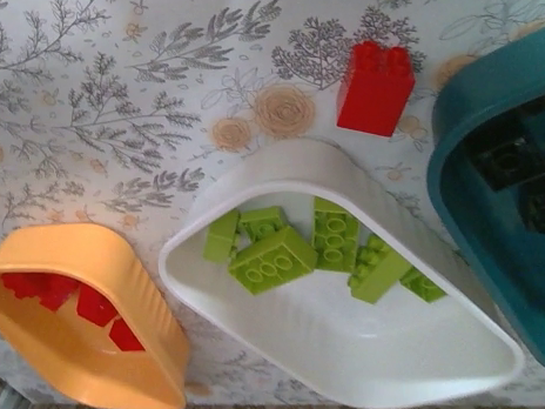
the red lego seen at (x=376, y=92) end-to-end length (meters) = 0.05
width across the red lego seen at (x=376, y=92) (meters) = 0.03
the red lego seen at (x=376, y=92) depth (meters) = 0.24
